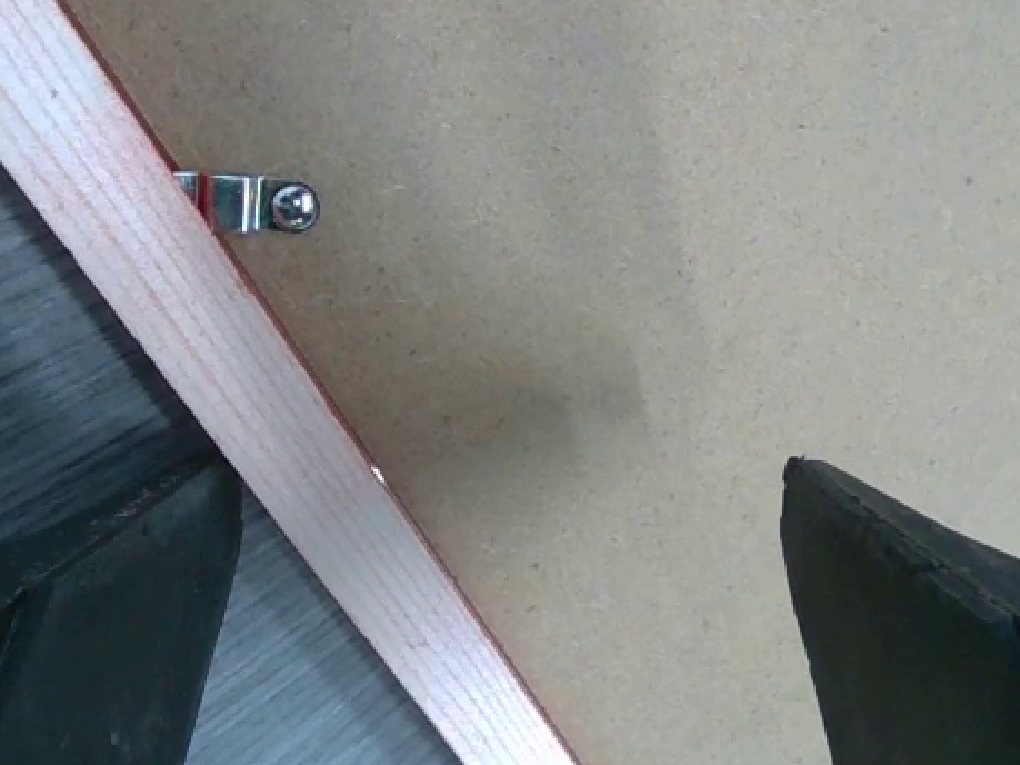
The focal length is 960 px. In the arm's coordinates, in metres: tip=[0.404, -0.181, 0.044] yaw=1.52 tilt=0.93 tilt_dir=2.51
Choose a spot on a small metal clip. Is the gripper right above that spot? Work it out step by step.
Small metal clip: pixel (250, 205)
Where the gripper would land: (434, 447)
Gap right in the image ≈ -0.032 m
Gap up in the image ≈ 0.041 m
Image right, in the arm's axes = (cos(yaw), sin(yaw)) = (cos(1.52), sin(1.52)) = (0.051, 0.999)
Image up, in the arm's axes = (-sin(yaw), cos(yaw)) = (-0.999, 0.051)
Move = gap right * image right + gap up * image up = -0.032 * (0.051, 0.999) + 0.041 * (-0.999, 0.051) = (-0.043, -0.030) m
New position = tip + move = (0.404, -0.181) + (-0.043, -0.030) = (0.361, -0.211) m
Distance to move = sqrt((-0.043)^2 + (-0.030)^2) = 0.052 m
Lined up (within 0.02 m)? 0.052 >= 0.02, so no
